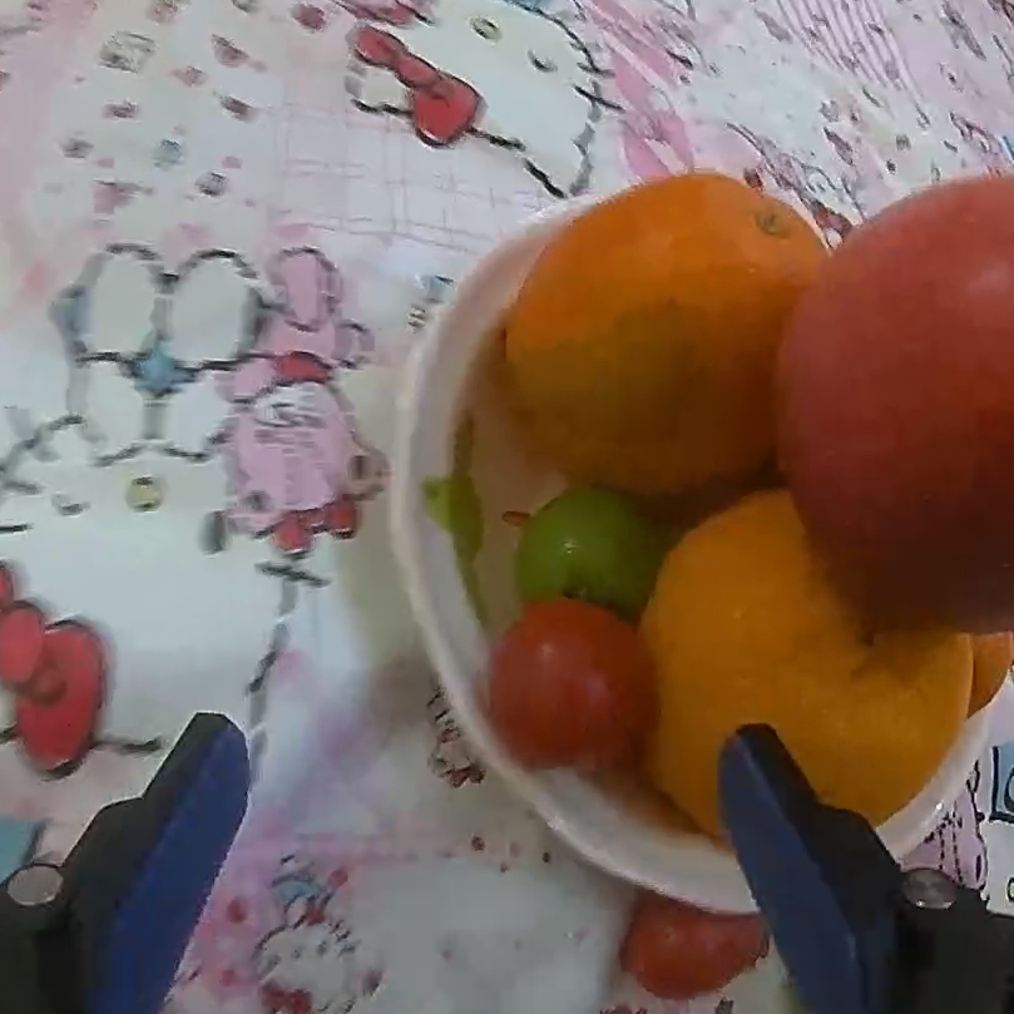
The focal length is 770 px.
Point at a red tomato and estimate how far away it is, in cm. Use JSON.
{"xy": [569, 674], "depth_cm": 14.4}
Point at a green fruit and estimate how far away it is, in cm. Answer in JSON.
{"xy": [583, 544], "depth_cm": 16.8}
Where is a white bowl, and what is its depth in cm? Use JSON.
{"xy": [624, 826], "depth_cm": 15.6}
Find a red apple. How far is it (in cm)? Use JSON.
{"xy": [987, 391], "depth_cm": 8.9}
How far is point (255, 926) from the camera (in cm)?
13.9
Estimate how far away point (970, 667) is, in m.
0.144
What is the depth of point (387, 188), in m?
0.208
